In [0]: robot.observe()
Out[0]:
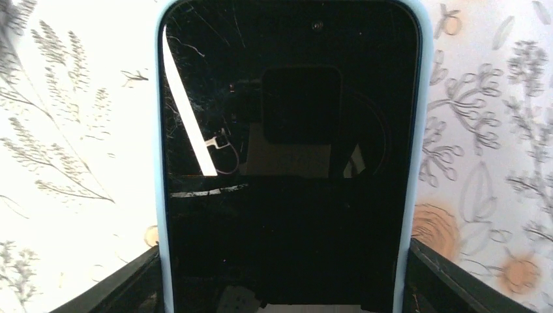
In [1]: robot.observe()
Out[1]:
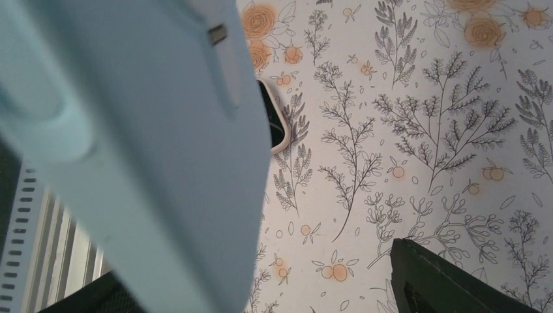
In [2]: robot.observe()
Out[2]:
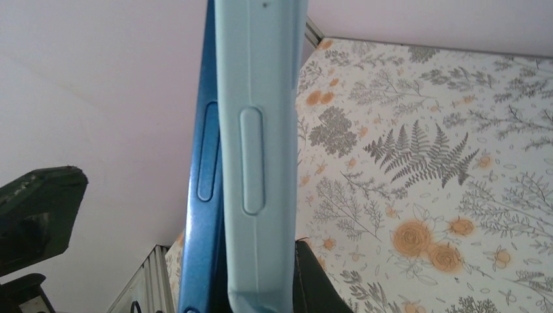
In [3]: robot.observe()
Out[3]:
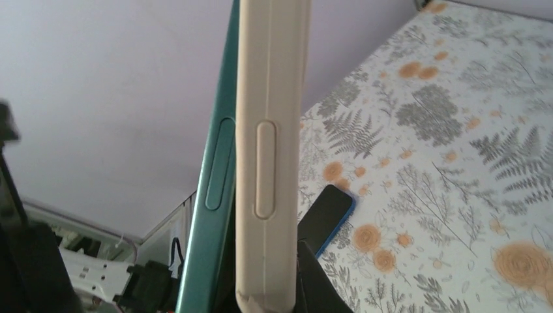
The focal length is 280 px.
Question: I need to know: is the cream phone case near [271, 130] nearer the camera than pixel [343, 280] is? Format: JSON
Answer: {"answer": true}

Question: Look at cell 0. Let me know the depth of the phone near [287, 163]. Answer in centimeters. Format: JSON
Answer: {"answer_cm": 8.4}

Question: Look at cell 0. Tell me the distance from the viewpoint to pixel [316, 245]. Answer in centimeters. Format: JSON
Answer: {"answer_cm": 8.9}

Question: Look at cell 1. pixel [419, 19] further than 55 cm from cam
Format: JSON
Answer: {"answer": false}

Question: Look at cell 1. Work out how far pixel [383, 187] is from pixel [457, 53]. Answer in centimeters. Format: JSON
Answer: {"answer_cm": 13.0}

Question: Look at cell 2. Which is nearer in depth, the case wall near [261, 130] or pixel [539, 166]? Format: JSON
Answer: {"answer": "case wall near [261, 130]"}

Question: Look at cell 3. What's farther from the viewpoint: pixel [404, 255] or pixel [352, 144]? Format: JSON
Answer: {"answer": "pixel [352, 144]"}

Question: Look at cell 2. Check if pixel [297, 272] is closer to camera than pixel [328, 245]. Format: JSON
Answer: {"answer": true}

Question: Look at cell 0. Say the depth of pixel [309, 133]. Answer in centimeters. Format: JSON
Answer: {"answer_cm": 8.3}

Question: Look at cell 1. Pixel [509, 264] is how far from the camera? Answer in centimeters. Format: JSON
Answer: {"answer_cm": 19.7}

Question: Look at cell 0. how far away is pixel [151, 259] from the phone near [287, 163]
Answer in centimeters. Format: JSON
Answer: {"answer_cm": 4.9}

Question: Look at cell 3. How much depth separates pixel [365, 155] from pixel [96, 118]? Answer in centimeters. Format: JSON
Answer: {"answer_cm": 12.7}

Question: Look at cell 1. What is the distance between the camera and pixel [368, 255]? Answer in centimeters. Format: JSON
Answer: {"answer_cm": 22.0}

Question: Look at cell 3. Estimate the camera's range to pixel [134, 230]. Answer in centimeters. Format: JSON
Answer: {"answer_cm": 84.0}

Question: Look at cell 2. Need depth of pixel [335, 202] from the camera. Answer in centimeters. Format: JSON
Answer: {"answer_cm": 44.1}

